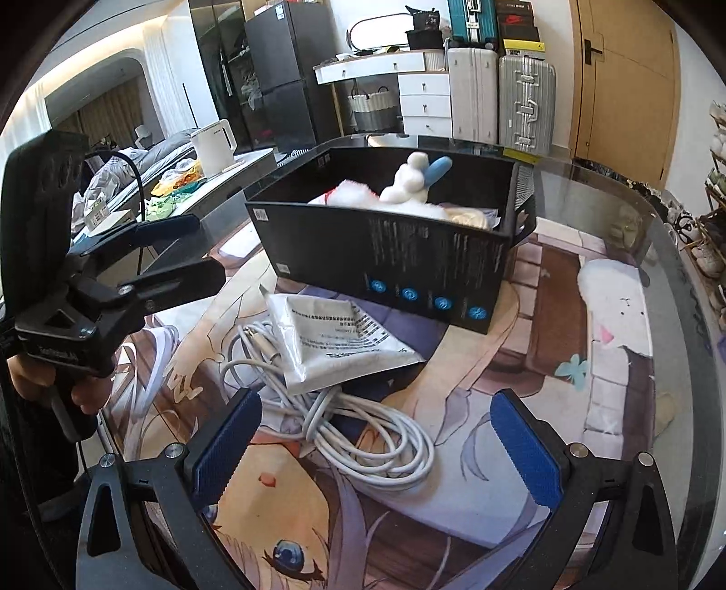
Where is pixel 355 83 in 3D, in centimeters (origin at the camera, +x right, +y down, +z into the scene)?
(-18.1, -191.2, 171.1)

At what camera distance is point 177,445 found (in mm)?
61

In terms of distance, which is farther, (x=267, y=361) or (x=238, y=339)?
(x=238, y=339)

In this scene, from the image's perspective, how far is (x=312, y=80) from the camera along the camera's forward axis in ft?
5.079

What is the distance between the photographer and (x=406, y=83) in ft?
4.439

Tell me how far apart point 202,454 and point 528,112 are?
187.2cm

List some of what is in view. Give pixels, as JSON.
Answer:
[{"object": "white cable", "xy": [363, 431]}]

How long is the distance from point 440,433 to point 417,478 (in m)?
0.028

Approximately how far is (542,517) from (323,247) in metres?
0.203

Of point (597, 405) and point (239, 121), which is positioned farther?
point (239, 121)

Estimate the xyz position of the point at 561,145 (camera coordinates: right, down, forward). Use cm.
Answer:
(142.5, -131.2, 150.2)

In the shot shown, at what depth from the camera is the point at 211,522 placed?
0.340 ft

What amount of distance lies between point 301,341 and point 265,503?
9.2 centimetres

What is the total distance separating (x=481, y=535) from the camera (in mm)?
94

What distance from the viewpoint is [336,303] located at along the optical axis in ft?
0.530

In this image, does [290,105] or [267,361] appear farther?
[290,105]

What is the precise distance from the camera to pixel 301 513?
0.111 meters

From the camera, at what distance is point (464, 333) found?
17.1 cm
